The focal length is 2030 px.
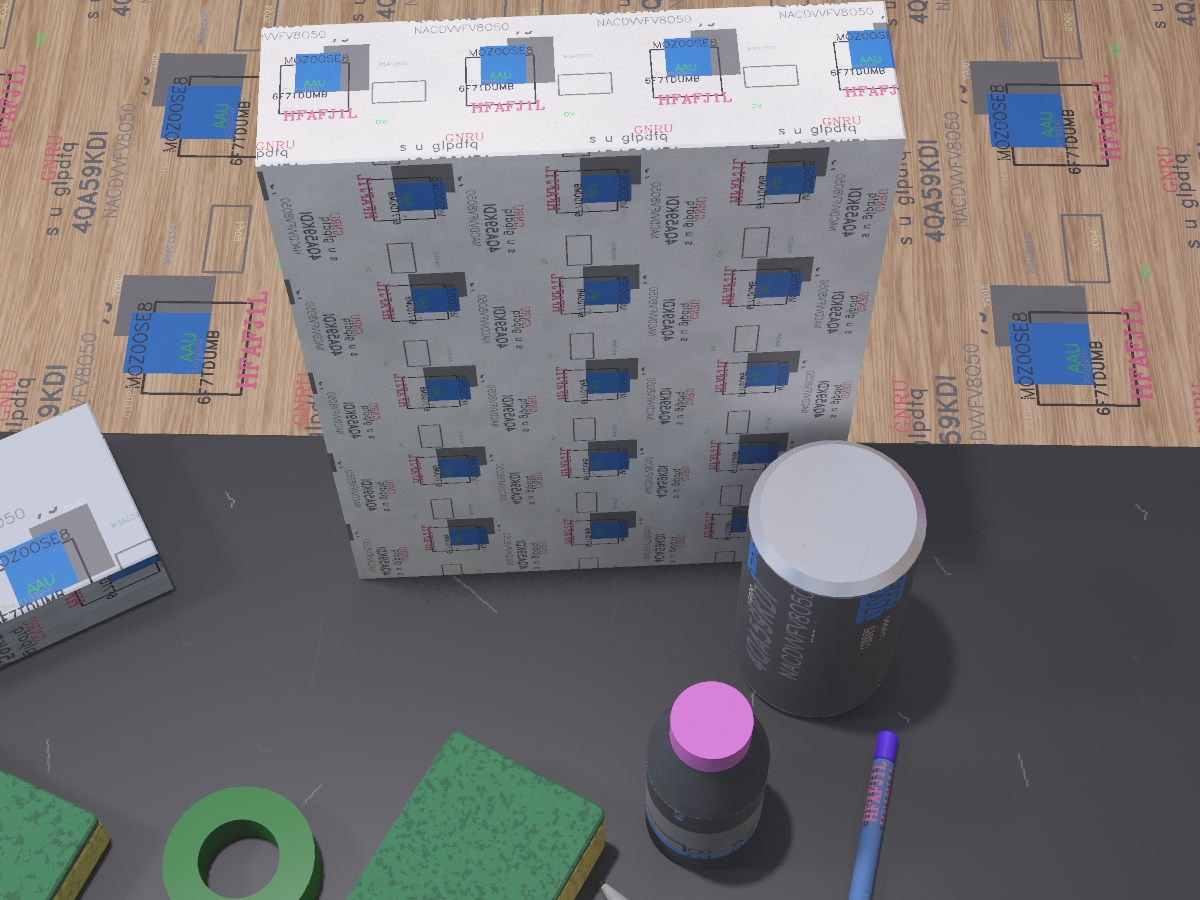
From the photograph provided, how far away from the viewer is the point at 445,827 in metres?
0.778

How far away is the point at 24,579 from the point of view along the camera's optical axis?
837 millimetres

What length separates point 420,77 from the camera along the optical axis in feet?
2.102

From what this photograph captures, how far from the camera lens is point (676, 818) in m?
0.766

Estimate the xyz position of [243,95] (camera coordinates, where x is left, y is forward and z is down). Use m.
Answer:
(0.362, 2.064, -0.360)

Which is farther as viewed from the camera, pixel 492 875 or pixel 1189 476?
pixel 1189 476

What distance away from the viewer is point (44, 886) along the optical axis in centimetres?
78.2

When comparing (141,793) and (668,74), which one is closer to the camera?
(668,74)

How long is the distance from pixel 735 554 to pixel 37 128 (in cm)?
138.0

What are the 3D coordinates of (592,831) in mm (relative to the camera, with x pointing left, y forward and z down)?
(3, 777, 146)

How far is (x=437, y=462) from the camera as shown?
789 mm

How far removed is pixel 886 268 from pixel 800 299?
1.271 m

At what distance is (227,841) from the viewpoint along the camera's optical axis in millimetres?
817

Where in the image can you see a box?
(577, 269)

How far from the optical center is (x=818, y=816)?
820 mm

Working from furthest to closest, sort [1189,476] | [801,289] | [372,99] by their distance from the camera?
[1189,476]
[801,289]
[372,99]

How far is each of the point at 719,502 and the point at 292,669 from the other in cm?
19.3

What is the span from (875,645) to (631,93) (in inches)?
10.23
